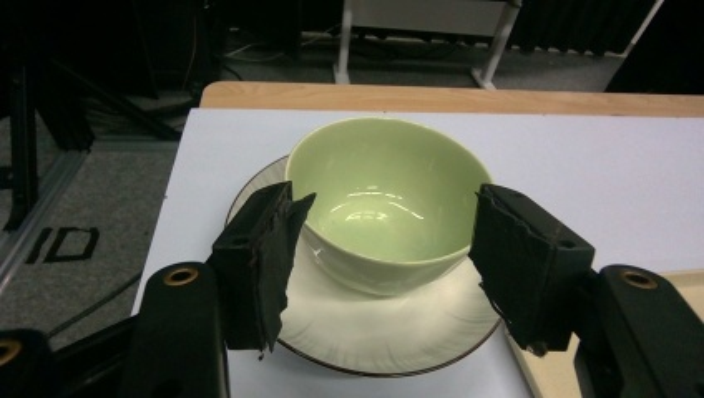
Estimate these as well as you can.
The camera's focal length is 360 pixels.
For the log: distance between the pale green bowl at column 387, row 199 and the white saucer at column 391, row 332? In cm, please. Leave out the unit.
10.2
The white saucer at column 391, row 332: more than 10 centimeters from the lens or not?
yes
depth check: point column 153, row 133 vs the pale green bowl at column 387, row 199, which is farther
point column 153, row 133
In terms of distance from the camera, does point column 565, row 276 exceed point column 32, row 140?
no
